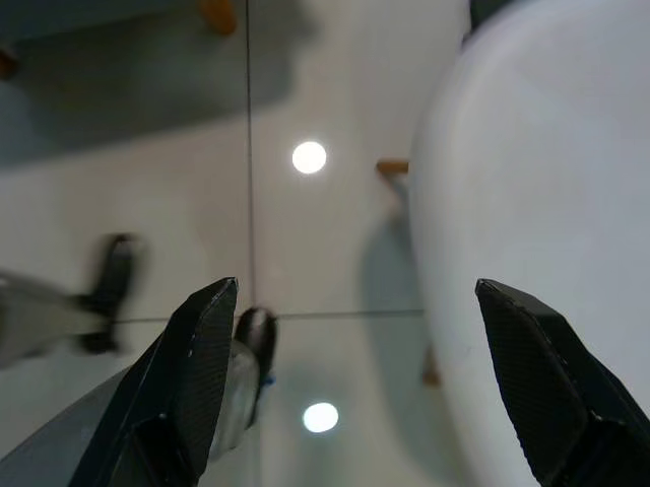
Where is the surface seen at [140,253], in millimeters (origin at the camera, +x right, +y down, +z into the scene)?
(-295, 25, 654)

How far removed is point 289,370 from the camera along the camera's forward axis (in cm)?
62.5

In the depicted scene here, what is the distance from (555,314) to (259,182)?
623 mm

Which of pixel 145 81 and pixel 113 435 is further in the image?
pixel 145 81

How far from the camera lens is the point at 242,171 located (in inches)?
26.97

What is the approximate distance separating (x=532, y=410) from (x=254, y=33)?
2.551 ft

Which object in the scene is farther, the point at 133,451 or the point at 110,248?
the point at 110,248

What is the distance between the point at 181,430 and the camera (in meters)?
0.072

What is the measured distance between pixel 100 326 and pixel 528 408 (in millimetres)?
642

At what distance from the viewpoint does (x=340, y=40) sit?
73.5 centimetres

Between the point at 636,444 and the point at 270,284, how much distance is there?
0.613 m

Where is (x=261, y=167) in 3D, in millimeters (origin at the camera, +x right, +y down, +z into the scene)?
(-106, -116, 685)

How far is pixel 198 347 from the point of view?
0.272 feet

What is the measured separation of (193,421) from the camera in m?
0.078

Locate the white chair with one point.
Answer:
(537,232)

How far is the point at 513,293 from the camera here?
99 mm

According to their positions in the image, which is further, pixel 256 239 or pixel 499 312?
pixel 256 239

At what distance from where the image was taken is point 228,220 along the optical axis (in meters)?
0.671
